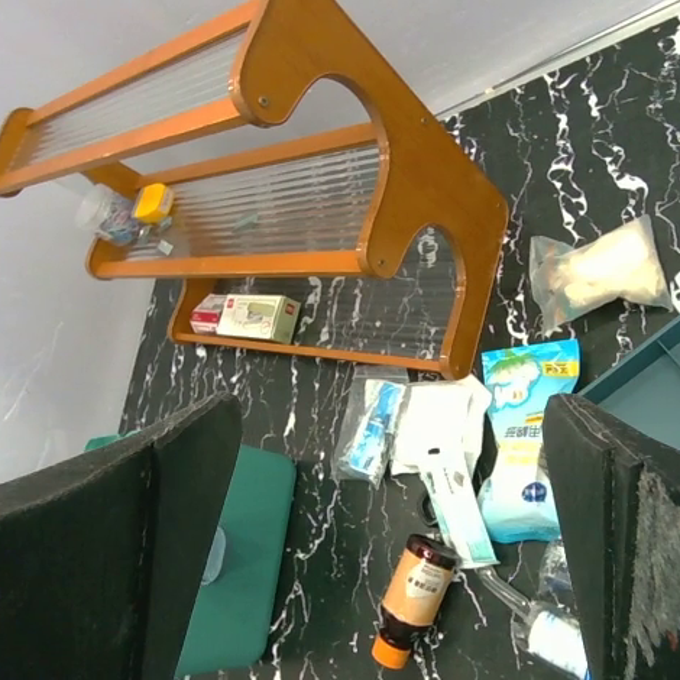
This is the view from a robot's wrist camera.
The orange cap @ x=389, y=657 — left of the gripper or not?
Yes

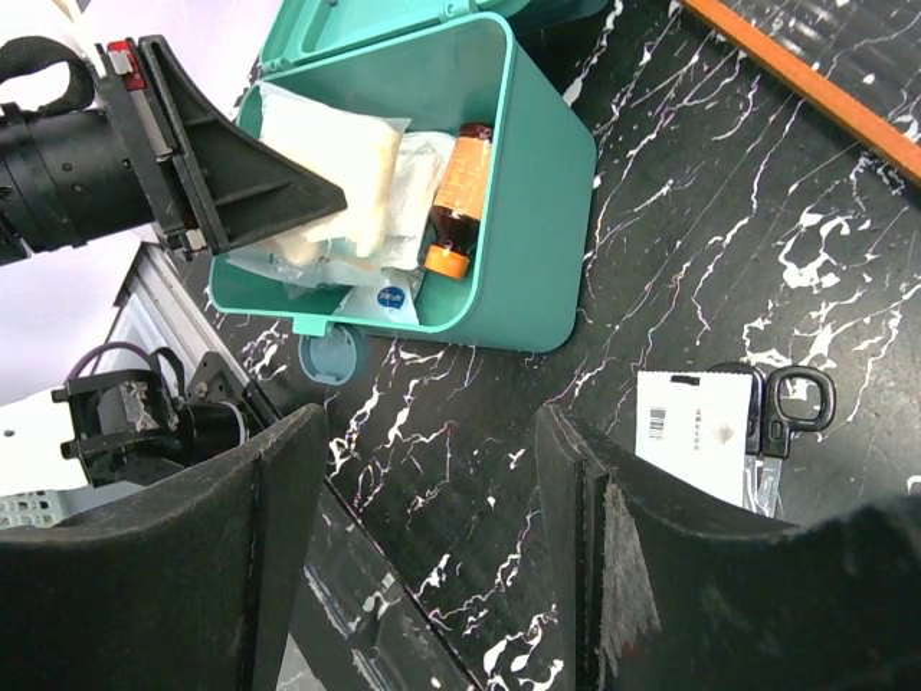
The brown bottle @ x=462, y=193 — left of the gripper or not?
No

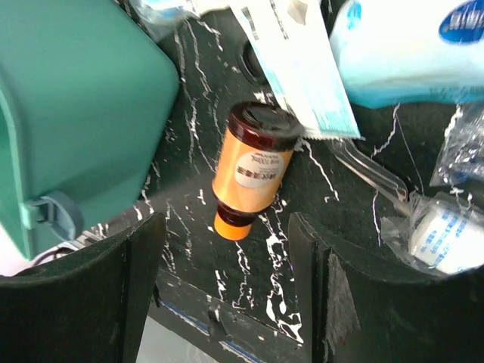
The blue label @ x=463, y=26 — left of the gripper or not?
No

